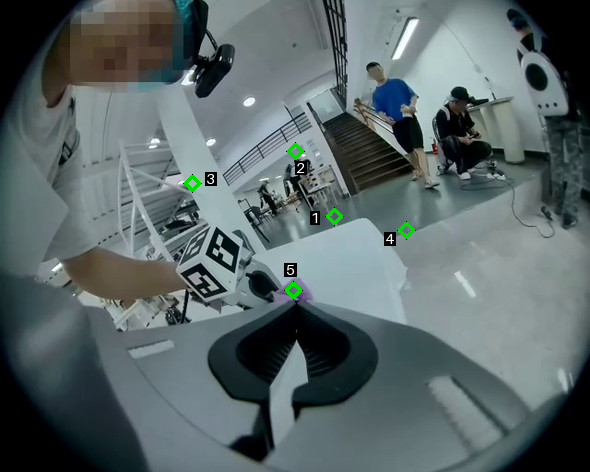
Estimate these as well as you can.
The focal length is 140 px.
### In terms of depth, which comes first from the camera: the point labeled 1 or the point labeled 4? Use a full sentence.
Of the point labeled 4 and the point labeled 1, the one nearer the lens is the point labeled 4.

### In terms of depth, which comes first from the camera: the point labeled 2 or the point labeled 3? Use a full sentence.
Weighing the point labeled 2 against the point labeled 3 for camera distance, the nearer is the point labeled 3.

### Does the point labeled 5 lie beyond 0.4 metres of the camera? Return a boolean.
false

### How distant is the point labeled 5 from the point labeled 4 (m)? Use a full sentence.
The Euclidean distance from the point labeled 4 to the point labeled 5 measures 1.08 metres.

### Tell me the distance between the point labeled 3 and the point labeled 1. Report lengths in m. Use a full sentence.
The straight-line distance between the point labeled 3 and the point labeled 1 is 1.82 metres.

